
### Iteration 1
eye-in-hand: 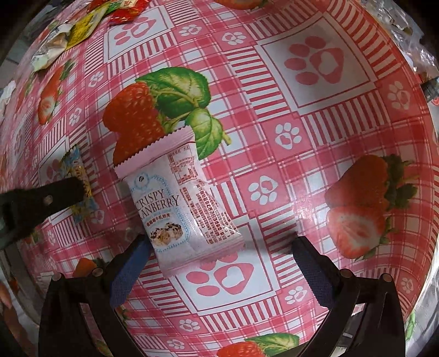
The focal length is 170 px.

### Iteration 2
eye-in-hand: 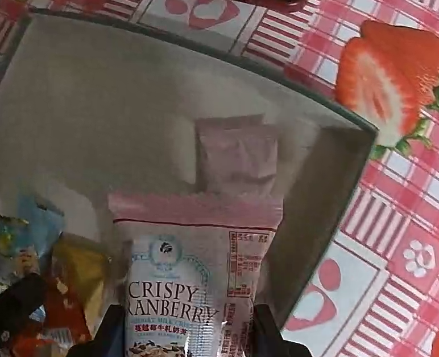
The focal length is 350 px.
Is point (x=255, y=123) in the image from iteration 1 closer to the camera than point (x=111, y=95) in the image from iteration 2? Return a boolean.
true

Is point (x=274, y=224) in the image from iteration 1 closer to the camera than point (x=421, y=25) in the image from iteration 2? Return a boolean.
true

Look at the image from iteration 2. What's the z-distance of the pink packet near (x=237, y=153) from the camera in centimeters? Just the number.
18.5

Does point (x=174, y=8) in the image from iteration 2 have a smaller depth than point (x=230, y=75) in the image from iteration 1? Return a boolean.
false

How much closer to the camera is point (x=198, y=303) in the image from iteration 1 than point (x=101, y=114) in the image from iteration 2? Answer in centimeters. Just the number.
6.4

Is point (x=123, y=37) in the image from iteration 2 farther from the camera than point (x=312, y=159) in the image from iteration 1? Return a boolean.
true

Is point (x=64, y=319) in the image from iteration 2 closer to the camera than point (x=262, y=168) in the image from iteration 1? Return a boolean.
false

